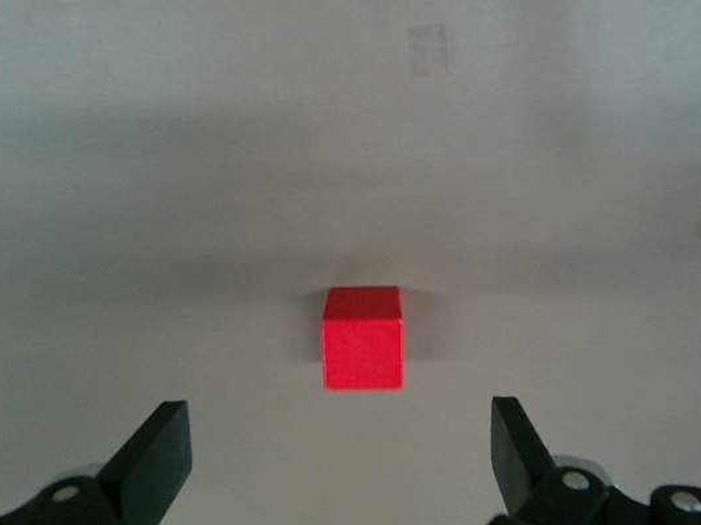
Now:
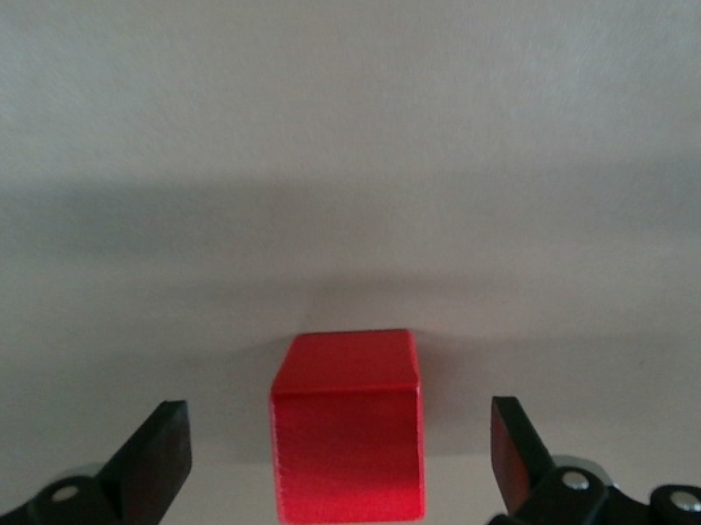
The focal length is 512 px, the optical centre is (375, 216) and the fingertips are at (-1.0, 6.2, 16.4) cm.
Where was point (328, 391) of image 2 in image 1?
[353, 321]
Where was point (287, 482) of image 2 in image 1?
[330, 367]
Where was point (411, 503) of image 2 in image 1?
[396, 381]
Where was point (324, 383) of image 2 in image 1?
[350, 317]
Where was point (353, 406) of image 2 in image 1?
[366, 330]
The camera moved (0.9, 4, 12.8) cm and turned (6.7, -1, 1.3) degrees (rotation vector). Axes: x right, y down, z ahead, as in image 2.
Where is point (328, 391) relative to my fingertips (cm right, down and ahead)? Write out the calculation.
In image 1: (353, 321)
Lens distortion: small
Without the rotation = (353, 321) rotated by (-6.7, 1, -1.3) degrees = (365, 386)
Shift in x = 365 - 328 = 37 px
Pixels from centre = 365 - 375 = -10 px
Depth = (focal length * move right - pixels from centre * move ahead) / shift = (512 * 0.9 - (-10) * 12.8) / 37 = (460.8 - (-128)) / 37 = 588.8 / 37 = 15.9 cm
Right of the camera = (x - centre x) * depth / focal length = (328 - 375) * 15.9 / 512 = -1.5 cm
Down from the camera = (y - centre y) * depth / focal length = (391 - 216) * 15.9 / 512 = 5.4 cm
From the fingertips = (right, down, depth) - fingertips = (-1.5, 5.4, 15.9) - (-1.0, 6.2, 16.4) = (-0.5, -0.8, -0.5) cm
Between the fingers? yes
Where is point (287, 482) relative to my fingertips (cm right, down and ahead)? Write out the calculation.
In image 1: (330, 367)
Lens distortion: small
Without the rotation = (330, 367) rotated by (-6.7, 1, -1.3) degrees = (342, 435)
Shift in x = 342 - 287 = 55 px
Pixels from centre = 342 - 375 = -33 px
Depth = (focal length * move right - pixels from centre * move ahead) / shift = (512 * 0.9 - (-33) * 12.8) / 55 = (460.8 - (-422.4)) / 55 = 883.2 / 55 = 16.1 cm
Right of the camera = (x - centre x) * depth / focal length = (287 - 375) * 16.1 / 512 = -2.8 cm
Down from the camera = (y - centre y) * depth / focal length = (482 - 216) * 16.1 / 512 = 8.4 cm
From the fingertips = (right, down, depth) - fingertips = (-2.8, 8.4, 16.1) - (-1.0, 6.2, 16.4) = (-1.8, 2.2, -0.3) cm
Between the fingers? no
